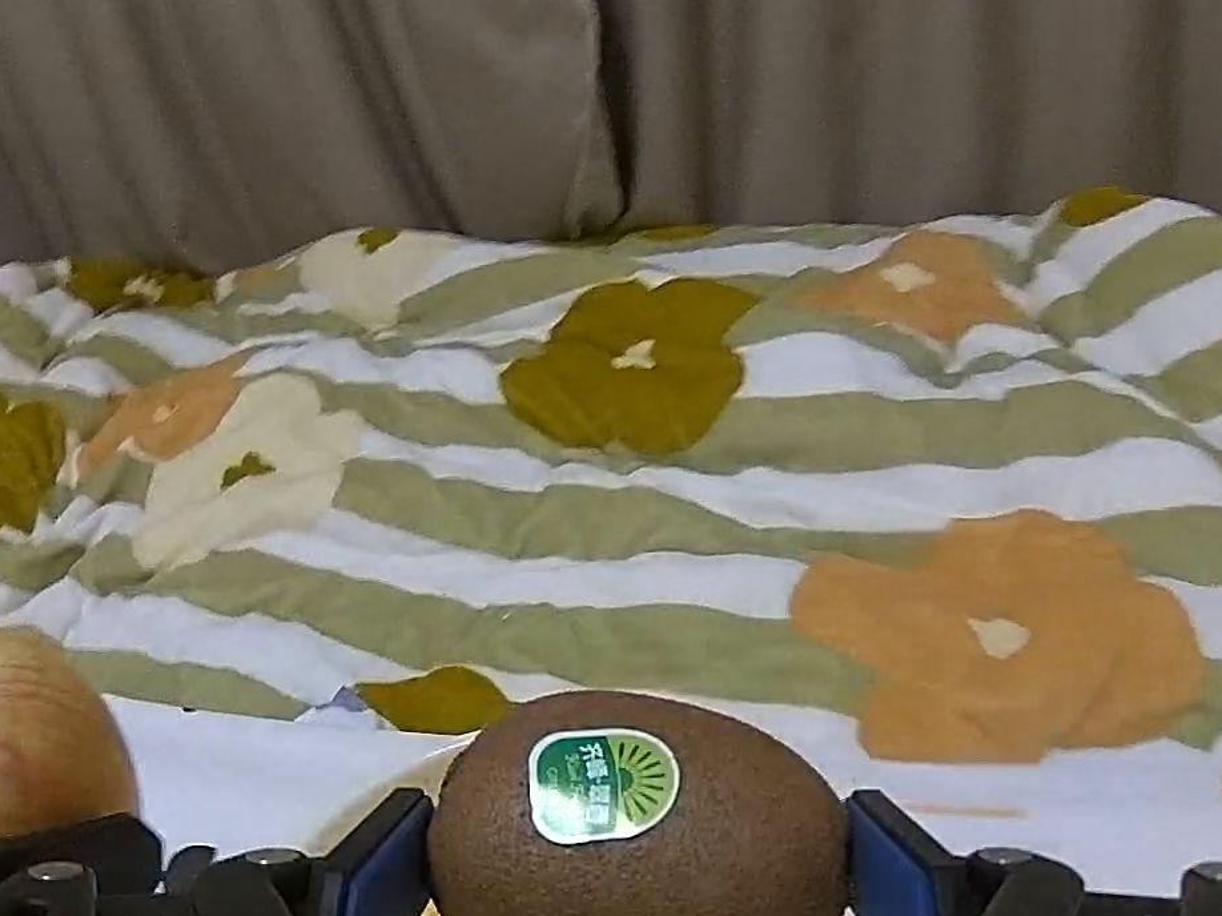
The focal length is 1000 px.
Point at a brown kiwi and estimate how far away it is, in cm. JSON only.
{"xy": [691, 910], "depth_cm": 11.7}
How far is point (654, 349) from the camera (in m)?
0.937
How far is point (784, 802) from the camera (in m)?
0.126
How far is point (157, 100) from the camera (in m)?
1.278
